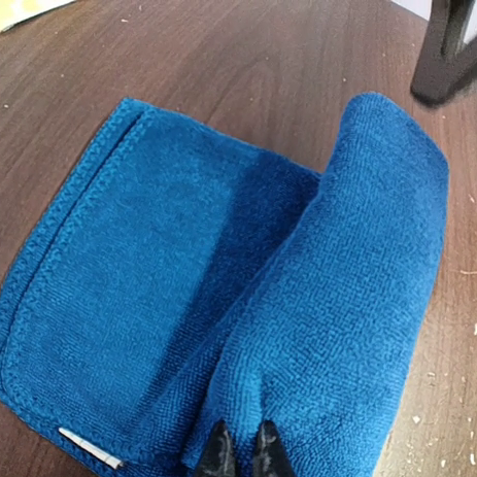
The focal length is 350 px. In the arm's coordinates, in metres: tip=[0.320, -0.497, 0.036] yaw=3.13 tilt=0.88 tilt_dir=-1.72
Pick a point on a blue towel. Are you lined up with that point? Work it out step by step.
Blue towel: at (201, 280)
Going straight down, the gripper lands at: (244, 437)
Error right in the picture ≈ -0.015 m
Error up in the picture ≈ 0.055 m
Picture right, in the arm's axes = (cos(yaw), sin(yaw)) = (cos(3.13), sin(3.13)) = (-1.000, 0.012)
Picture up, in the arm's axes = (-sin(yaw), cos(yaw)) = (-0.012, -1.000)
Move = error right · picture right + error up · picture up = -0.015 · (-1.000, 0.012) + 0.055 · (-0.012, -1.000) = (0.014, -0.055) m
New position = tip + move = (0.320, -0.497) + (0.014, -0.055) = (0.334, -0.552) m
Length of the move = √(0.014² + (-0.055)²) = 0.057 m
Lined up (within 0.02 m)? 0.057 ≥ 0.02, so no
